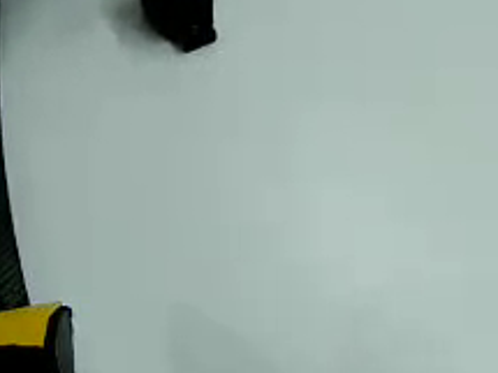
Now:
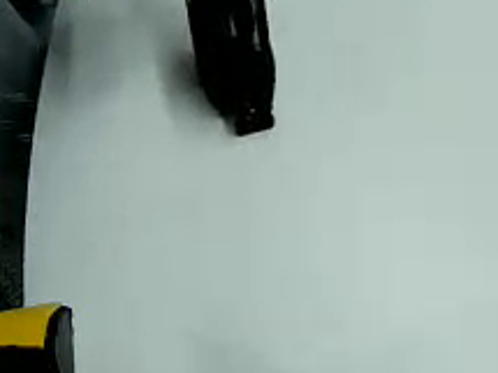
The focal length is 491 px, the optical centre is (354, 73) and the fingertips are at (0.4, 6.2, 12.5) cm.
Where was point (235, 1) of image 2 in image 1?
out of view
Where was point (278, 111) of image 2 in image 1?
[220, 30]
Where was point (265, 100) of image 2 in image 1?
[206, 19]
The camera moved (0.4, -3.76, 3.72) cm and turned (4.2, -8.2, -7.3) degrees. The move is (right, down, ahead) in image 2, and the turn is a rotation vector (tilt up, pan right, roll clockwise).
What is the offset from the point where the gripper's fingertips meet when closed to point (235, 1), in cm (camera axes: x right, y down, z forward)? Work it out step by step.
Match in image 1: out of view, so can't triangulate
Depth by eye ~ 27.3 cm
Right of the camera ~ -6.8 cm
Down from the camera ~ -4.1 cm
From the fingertips = (right, down, depth) - fingertips = (-6.8, -4.1, 27.3) - (0.4, 6.2, 12.5) = (-7.2, -10.3, 14.8) cm
Is that point where the fingertips would close? no
